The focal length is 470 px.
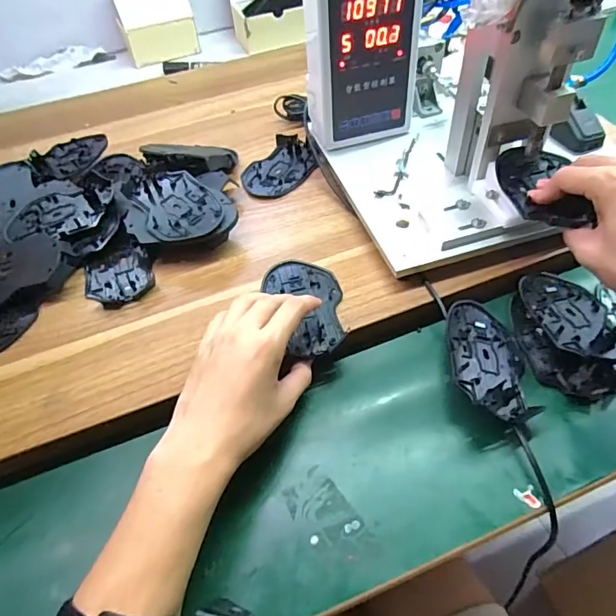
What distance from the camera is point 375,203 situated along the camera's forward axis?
48.4 cm

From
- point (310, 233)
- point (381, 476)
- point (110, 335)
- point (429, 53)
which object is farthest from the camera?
point (429, 53)

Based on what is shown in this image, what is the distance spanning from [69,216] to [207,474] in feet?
1.110

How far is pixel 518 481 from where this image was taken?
1.164 ft

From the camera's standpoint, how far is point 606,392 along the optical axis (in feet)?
1.276

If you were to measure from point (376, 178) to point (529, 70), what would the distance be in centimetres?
17.1

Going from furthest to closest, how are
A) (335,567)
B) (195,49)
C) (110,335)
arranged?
(195,49) > (110,335) > (335,567)

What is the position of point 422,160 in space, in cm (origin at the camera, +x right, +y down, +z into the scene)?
(13.0, -16.8, 53.5)

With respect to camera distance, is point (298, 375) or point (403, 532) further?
point (298, 375)

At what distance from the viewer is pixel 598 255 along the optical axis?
13.34 inches

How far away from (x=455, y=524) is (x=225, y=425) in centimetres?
18.1

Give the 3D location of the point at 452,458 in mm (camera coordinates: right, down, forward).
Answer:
(112, 117, 367)

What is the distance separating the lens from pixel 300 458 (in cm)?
37.4

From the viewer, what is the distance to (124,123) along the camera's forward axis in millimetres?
672

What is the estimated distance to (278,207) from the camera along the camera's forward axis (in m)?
0.531

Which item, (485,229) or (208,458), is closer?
(208,458)

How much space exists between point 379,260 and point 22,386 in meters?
0.338

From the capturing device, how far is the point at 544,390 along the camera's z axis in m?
0.397

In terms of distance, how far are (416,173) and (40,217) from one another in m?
0.410

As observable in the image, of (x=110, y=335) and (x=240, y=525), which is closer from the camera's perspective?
(x=240, y=525)

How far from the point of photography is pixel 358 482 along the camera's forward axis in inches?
14.18

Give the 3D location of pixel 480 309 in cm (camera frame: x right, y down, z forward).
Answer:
(15.8, 0.1, 43.1)

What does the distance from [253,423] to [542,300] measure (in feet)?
0.956
